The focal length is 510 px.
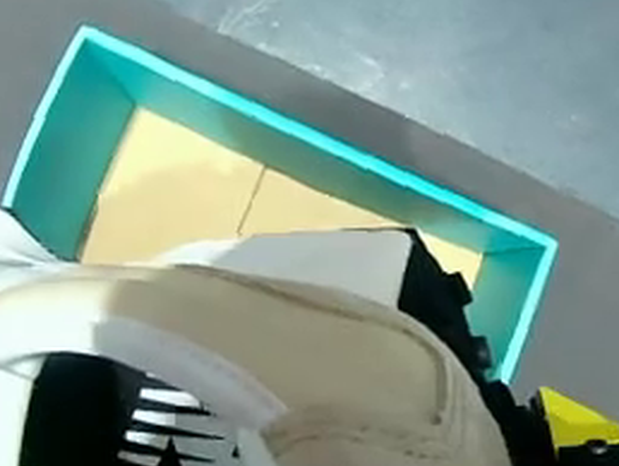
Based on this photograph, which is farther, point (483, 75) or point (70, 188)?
point (483, 75)

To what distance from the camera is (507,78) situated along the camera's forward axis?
1.243 metres

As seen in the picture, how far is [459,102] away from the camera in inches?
49.15

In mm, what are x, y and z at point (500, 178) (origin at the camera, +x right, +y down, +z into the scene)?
(177, -51, 450)

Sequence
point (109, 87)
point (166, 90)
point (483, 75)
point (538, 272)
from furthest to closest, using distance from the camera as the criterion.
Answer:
1. point (483, 75)
2. point (109, 87)
3. point (166, 90)
4. point (538, 272)

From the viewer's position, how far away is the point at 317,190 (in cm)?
44.9

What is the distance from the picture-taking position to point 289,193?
450 millimetres

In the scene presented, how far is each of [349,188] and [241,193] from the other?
0.355 feet

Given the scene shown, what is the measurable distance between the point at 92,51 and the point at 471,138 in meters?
1.072

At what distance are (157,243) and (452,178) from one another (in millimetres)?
279

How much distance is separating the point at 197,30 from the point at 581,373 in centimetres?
50.9

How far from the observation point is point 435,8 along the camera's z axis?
126.6 cm

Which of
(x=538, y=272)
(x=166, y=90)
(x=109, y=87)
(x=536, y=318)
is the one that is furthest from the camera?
(x=536, y=318)

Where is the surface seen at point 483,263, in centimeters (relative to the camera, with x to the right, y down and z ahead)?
(15.5, 2.7, 43.7)

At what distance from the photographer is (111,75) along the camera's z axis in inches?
15.40

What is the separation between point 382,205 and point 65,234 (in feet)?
0.933

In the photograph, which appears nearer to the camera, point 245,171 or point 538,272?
point 538,272

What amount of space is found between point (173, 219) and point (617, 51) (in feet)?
4.512

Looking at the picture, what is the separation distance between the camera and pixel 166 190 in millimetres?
455

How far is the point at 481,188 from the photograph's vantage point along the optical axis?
453 mm

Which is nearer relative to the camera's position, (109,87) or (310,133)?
(310,133)

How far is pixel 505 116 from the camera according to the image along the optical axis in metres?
1.238

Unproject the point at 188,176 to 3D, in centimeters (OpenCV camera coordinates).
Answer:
(-11.2, -4.8, 45.4)
